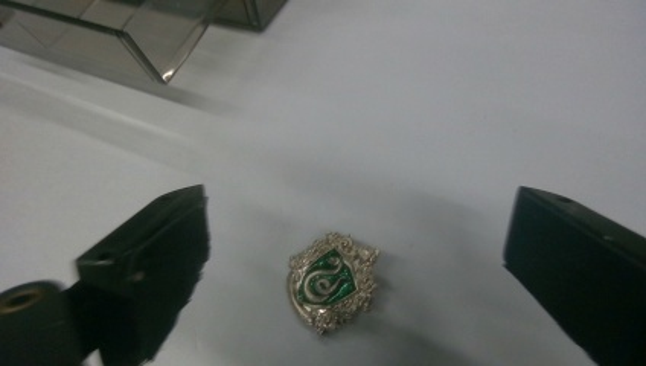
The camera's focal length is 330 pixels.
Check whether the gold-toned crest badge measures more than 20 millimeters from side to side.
yes
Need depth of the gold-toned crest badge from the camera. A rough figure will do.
around 126 millimeters
